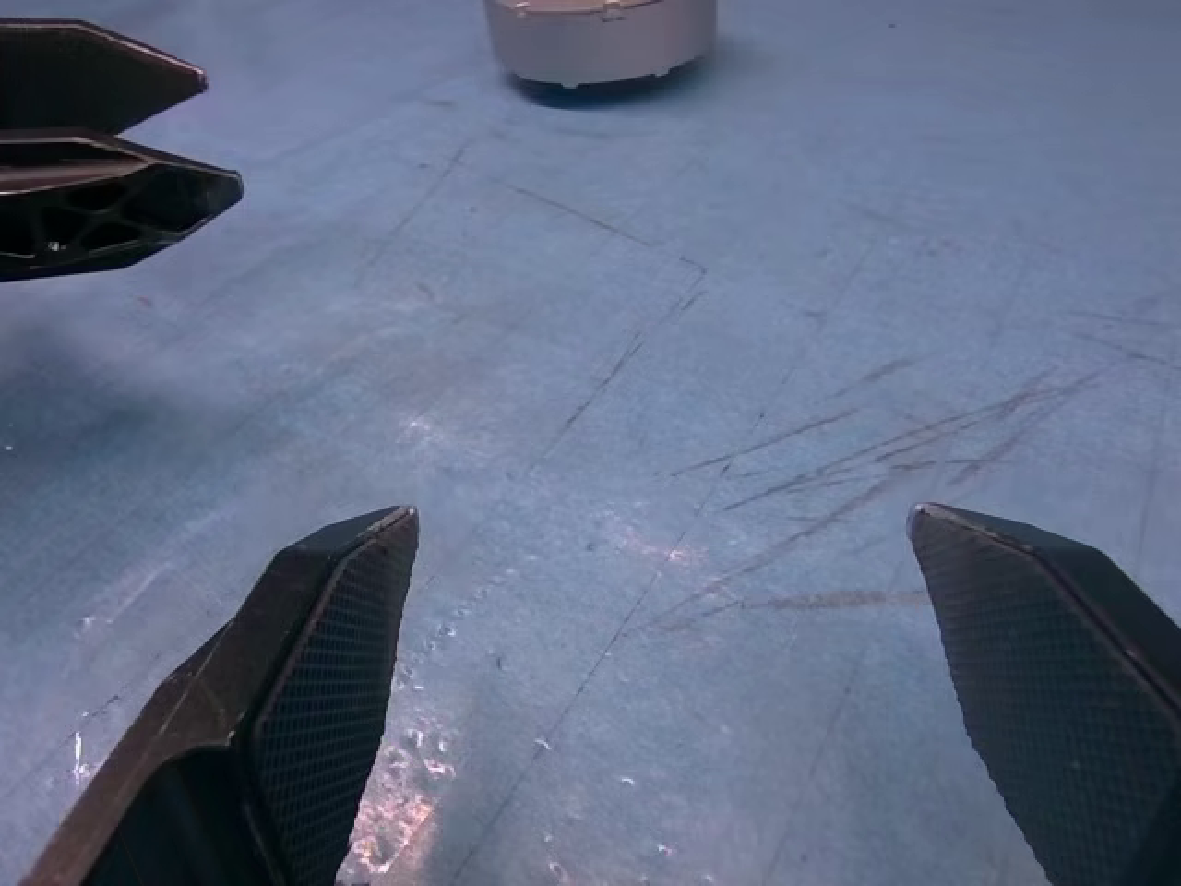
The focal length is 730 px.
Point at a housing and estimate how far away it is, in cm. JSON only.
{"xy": [602, 37], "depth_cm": 27.0}
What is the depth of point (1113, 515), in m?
0.139
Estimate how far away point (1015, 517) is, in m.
0.140
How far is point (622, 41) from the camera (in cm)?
27.2
